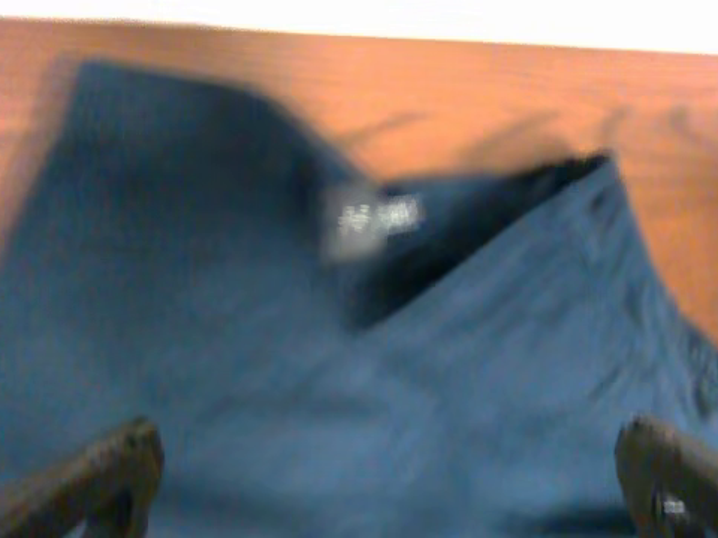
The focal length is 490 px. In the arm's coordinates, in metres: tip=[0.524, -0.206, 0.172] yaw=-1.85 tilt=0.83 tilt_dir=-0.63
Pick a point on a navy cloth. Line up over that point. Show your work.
Navy cloth: at (392, 395)
Where the gripper would land: (266, 430)
Offset right in the image ≈ 0.069 m
Offset up in the image ≈ 0.020 m
Image right, in the arm's axes = (cos(yaw), sin(yaw)) = (cos(-1.85), sin(-1.85)) = (-0.276, -0.961)
Image up, in the arm's axes = (-sin(yaw), cos(yaw)) = (0.961, -0.276)
Move = offset right * image right + offset up * image up = 0.069 * (-0.276, -0.961) + 0.020 * (0.961, -0.276) = (0.000, -0.072) m
Target = tip + move = (0.524, -0.206) + (0.000, -0.072) = (0.524, -0.278) m
Length of the move = sqrt(0.000^2 + (-0.072)^2) = 0.072 m
Lined up already (within 0.02 m)? 0.072 >= 0.02, so no
